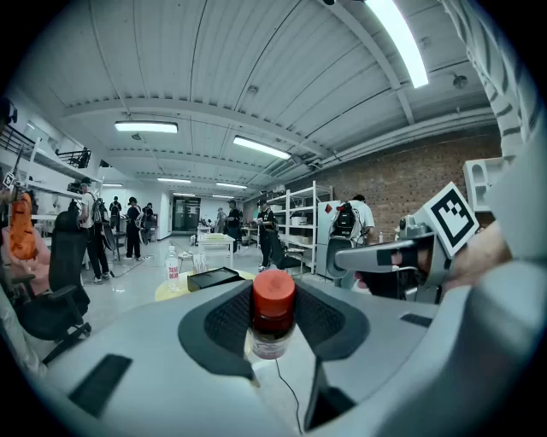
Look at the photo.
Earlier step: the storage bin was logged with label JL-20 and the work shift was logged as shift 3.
Hey, which is nearer the camera, pixel (314,200) or pixel (189,207)? Answer in JSON. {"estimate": "pixel (314,200)"}
Tell me how far into the scene the box at (218,277) sits, measured from the camera. In centimetres, please. Answer in JSON. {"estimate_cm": 60}
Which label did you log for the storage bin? The storage bin was logged with label JL-20.
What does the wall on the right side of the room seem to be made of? The wall on the right seems to be made of brick.
What's the depth of pixel (295,209) in this frame? In centimetres, please. Answer in JSON. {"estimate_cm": 317}
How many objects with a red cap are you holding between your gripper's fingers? I'm holding one object with a red cap.
distance from camera to pixel (216,127)? In centimetres, please. Answer in JSON. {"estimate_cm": 209}
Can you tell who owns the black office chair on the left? No, I can't tell from the photo who owns the black office chair.
